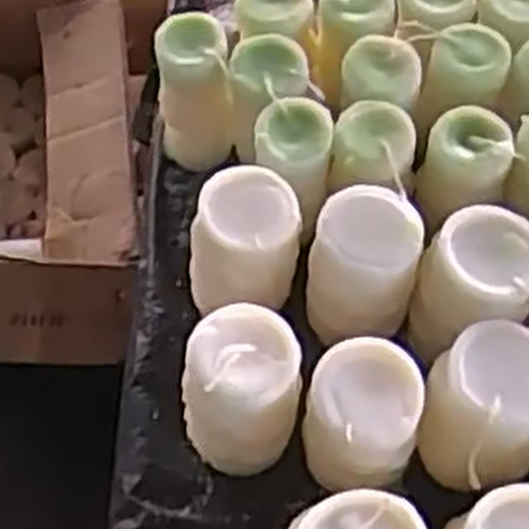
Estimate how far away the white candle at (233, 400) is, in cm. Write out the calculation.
Edge pixels: (241, 303), (241, 476)
True span: about 9.8 cm
Apparent span = 476 - 303 = 173 px
Focal length: about 1070 px
Distance = focal length * true span / apparent span = 1070 * 9.8 / 173 = 60.6 cm
